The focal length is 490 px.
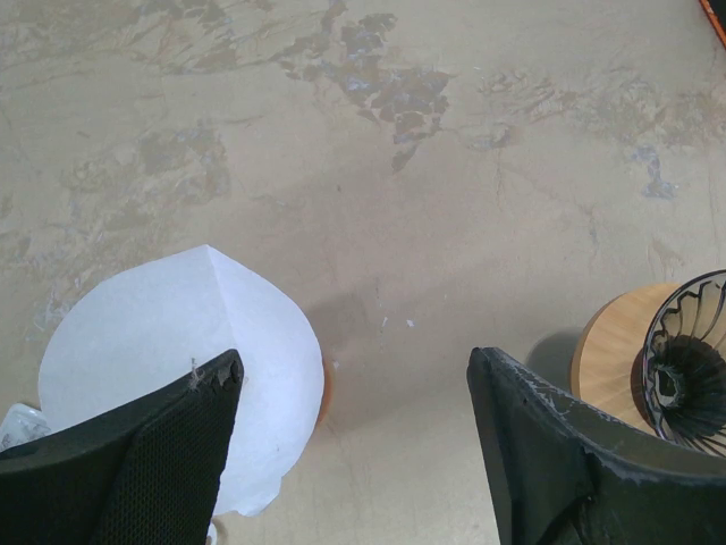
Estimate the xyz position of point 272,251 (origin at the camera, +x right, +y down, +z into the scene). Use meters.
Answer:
(-0.078, -0.018, 0.431)

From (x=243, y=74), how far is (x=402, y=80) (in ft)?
0.50

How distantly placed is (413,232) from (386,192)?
45 millimetres

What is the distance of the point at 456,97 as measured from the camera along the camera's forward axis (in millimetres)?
468

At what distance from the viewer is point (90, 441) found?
8.3 cm

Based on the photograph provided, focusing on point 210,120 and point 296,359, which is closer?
point 296,359

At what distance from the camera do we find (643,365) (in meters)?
0.21

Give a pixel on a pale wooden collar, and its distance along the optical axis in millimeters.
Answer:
[608,346], 269 millimeters

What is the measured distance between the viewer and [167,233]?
0.43 meters

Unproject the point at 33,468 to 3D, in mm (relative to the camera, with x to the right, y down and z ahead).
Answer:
(-43, 26, 65)

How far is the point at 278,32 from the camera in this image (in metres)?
0.48

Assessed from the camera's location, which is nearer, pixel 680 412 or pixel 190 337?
pixel 190 337

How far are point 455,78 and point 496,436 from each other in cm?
41.6

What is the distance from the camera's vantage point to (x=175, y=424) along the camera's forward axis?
0.334ft

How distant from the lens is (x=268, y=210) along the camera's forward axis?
44.0cm

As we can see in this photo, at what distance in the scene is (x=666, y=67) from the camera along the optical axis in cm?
47.7

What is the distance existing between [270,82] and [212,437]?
1.367 feet

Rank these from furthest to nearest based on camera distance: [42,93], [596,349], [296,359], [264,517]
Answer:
[42,93]
[264,517]
[596,349]
[296,359]
